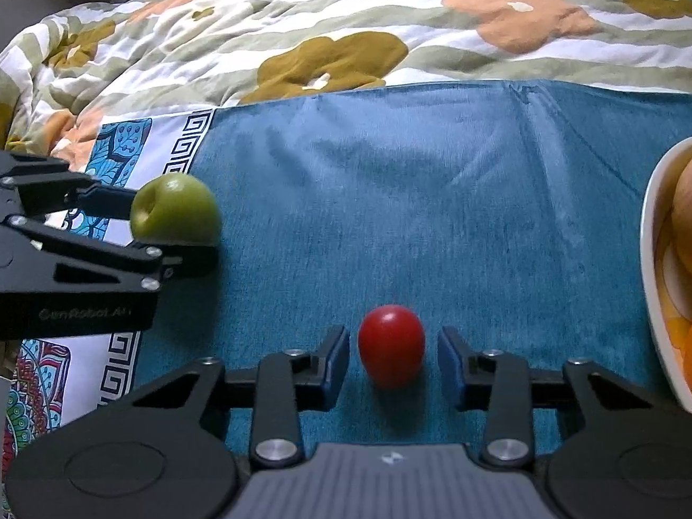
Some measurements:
If a horizontal line sweeps down the photo from its top edge, which would it touch first, the tomato at (392, 340) or the green apple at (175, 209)?

The green apple

If this photo were flipped top-to-bottom, on which side of centre would the green apple be: right or left?

Left

To slide the green apple until it touches the tomato at (392, 340), which way, left or right, must the green apple be pushed as seen in the image?

Right

